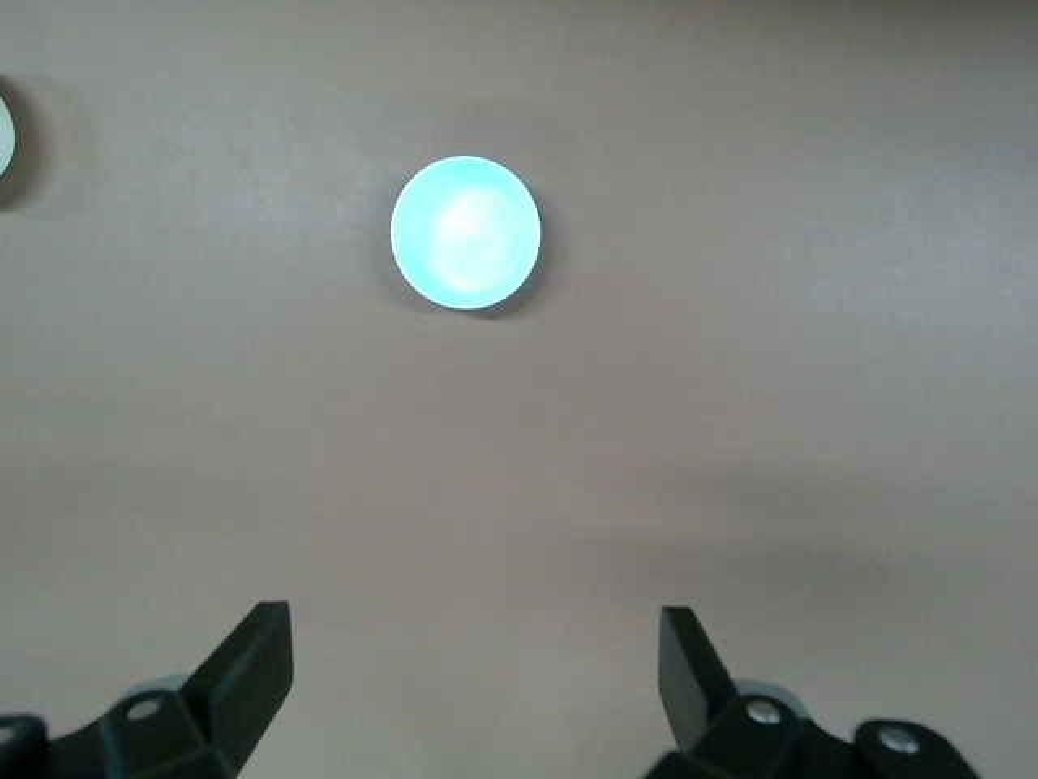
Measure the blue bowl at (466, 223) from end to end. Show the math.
True span ≈ 12.2 cm
Endpoints: (466, 156), (466, 309)
Span in pixels = 309 − 156 = 153 px
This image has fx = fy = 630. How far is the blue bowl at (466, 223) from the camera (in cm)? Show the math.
Depth = focal length × true span / span in pixels = 630 × 12.2 / 153 = 50.2 cm
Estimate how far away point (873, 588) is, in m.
0.58
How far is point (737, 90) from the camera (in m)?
0.52
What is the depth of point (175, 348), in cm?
56.4
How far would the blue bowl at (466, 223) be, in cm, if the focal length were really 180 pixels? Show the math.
Depth = focal length × true span / span in pixels = 180 × 12.2 / 153 = 14.4 cm
